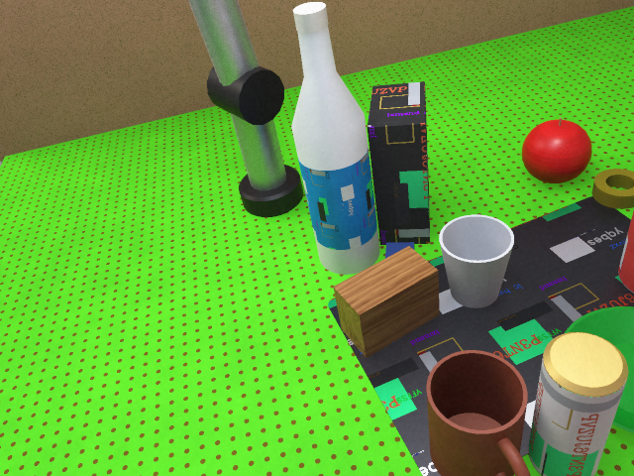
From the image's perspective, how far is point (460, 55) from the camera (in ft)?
3.520

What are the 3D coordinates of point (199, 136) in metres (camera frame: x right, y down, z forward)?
(-0.206, -0.179, 0.993)

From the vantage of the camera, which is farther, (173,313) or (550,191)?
(550,191)

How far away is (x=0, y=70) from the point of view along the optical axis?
96.0cm

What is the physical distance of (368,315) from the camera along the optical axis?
541 millimetres

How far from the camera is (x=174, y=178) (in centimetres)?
89.9

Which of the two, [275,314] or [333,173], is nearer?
[333,173]

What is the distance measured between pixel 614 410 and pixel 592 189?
0.394 metres

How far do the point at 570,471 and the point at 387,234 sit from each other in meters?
0.334

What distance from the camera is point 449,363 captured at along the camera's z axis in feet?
1.496

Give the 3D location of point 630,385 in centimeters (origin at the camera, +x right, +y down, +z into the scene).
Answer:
(28.0, 13.1, 50.4)

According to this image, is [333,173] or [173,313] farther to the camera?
[173,313]

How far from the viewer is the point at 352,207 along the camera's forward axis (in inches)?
24.07

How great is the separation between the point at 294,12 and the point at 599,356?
37.4 cm

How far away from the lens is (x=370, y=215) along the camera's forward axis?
2.094ft

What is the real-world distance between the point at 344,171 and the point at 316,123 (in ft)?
0.193

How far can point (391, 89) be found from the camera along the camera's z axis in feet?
2.133

